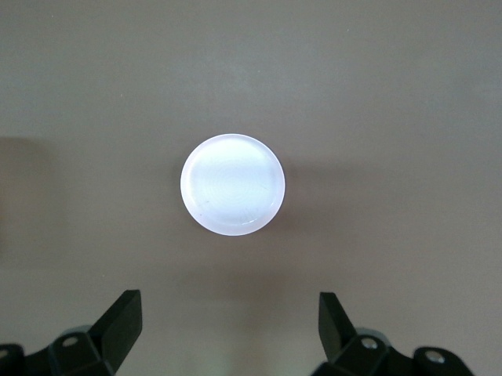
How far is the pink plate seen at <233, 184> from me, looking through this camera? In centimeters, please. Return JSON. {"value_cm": 54.5}
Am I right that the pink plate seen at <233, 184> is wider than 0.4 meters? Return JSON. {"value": false}
